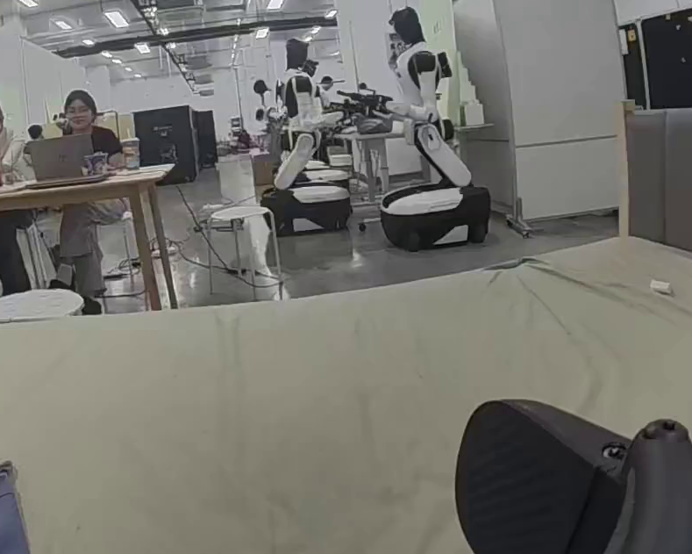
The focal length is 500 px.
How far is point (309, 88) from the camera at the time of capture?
3.67 meters

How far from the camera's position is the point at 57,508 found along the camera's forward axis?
489 millimetres

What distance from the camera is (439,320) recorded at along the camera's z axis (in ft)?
3.37

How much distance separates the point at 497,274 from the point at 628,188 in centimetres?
52.6

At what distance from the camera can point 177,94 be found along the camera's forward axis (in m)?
7.83

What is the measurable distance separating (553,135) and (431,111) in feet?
3.17

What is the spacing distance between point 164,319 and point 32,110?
7.83 meters

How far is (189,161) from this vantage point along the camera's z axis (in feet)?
25.53

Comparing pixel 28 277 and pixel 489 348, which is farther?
pixel 28 277

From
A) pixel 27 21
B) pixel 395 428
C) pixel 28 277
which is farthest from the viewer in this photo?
pixel 27 21

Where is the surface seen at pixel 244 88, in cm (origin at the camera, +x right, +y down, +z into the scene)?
(-166.8, -322.3, 801.4)

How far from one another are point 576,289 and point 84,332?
3.607ft

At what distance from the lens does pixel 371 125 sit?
3910mm

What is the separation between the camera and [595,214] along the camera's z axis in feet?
11.70

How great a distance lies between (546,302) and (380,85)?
5.34m

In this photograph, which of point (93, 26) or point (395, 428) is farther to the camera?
point (93, 26)

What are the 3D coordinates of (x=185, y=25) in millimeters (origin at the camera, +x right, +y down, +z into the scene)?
(-2761, -4533, 7891)

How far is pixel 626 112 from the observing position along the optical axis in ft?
4.28

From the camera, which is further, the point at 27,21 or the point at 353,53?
the point at 27,21

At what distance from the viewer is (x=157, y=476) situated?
0.58 meters

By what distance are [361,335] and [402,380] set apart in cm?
19.9

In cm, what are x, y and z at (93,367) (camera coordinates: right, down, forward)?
(-45.7, 18.8, 85.4)

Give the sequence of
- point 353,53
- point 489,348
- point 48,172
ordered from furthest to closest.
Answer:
point 353,53 > point 48,172 > point 489,348
